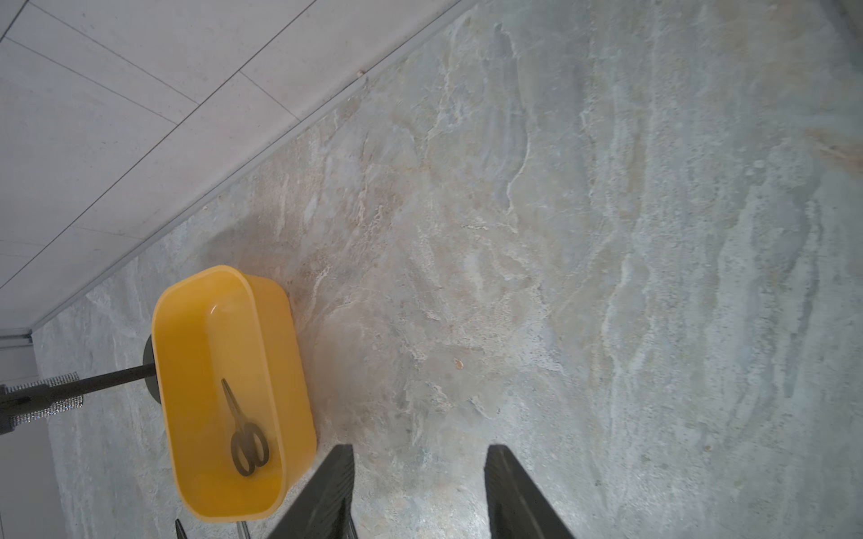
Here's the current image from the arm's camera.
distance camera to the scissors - 39.0 cm
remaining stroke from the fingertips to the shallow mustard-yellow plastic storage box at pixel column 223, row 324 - 28.2 cm
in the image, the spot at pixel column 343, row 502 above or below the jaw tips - below
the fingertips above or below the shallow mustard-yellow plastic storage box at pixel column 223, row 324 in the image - below
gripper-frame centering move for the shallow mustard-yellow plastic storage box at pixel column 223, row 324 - left 26.8 cm and down 14.0 cm
